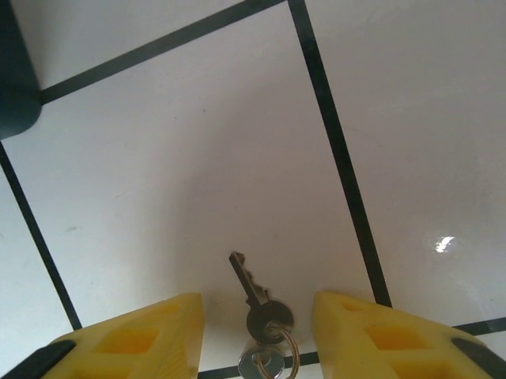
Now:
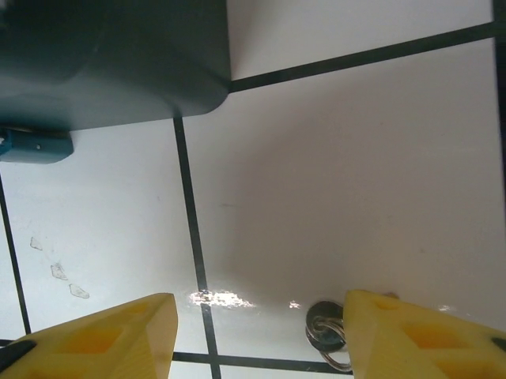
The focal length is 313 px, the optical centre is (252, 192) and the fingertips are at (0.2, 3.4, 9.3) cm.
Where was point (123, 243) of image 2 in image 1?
out of view
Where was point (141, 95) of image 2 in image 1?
out of view
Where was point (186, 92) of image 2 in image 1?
out of view
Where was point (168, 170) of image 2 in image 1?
[4, 205]
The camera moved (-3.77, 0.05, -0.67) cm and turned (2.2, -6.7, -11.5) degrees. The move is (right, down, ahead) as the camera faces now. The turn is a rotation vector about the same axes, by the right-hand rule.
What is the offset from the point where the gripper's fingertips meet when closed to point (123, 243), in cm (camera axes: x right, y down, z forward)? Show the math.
Match in image 1: out of view, so can't triangulate
Depth by eye ≈ 12.8 cm
Right of the camera = (x - centre x) · depth / focal length = (123 - 252) · 12.8 / 313 = -5.3 cm
Down from the camera = (y - centre y) · depth / focal length = (243 - 192) · 12.8 / 313 = 2.1 cm
From the fingertips = (right, down, depth) - fingertips = (-5.3, 2.1, 12.8) - (0.2, 3.4, 9.3) = (-5.5, -1.3, 3.5) cm
Would the fingertips close on that exact spot? no
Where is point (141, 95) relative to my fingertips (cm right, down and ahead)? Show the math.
Match in image 1: out of view, so can't triangulate
Depth by eye ≈ 7.6 cm
Right of the camera = (x - centre x) · depth / focal length = (141 - 252) · 7.6 / 313 = -2.7 cm
Down from the camera = (y - centre y) · depth / focal length = (95 - 192) · 7.6 / 313 = -2.4 cm
From the fingertips = (right, down, depth) - fingertips = (-2.7, -2.4, 7.6) - (0.2, 3.4, 9.3) = (-2.9, -5.8, -1.7) cm
Would the fingertips close on that exact spot? no
